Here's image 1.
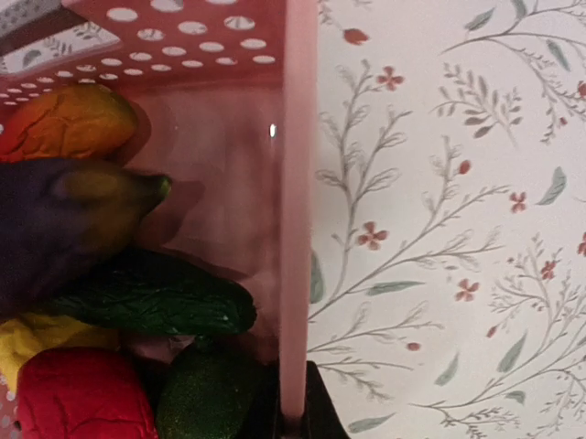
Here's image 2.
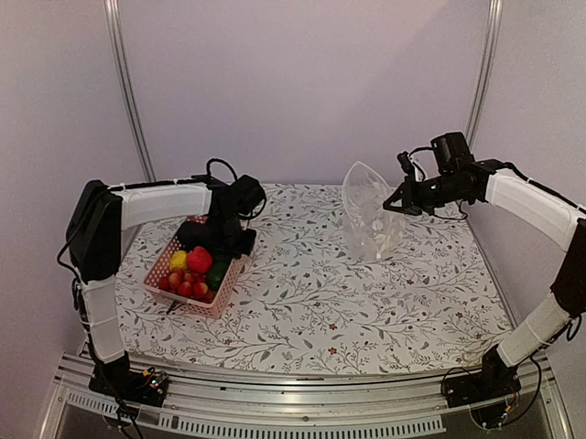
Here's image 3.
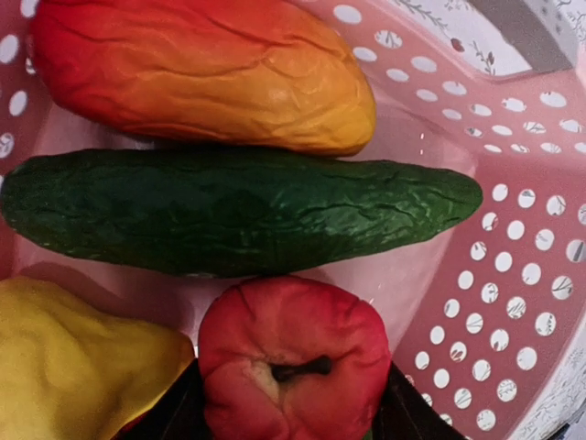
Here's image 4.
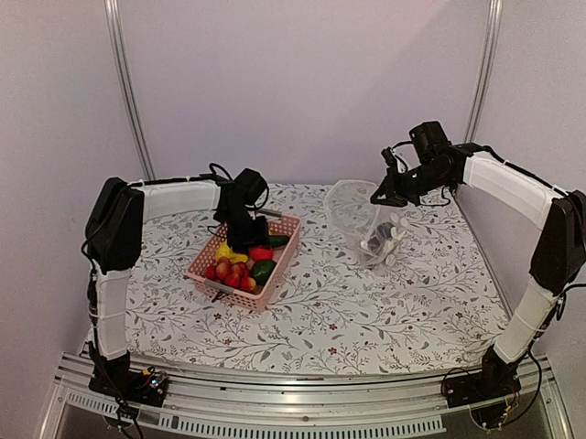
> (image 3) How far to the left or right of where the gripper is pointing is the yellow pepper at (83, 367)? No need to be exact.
6 centimeters to the left
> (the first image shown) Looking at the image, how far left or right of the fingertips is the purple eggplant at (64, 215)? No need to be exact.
7 centimeters to the left
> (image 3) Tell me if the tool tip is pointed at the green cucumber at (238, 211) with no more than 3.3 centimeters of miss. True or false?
false
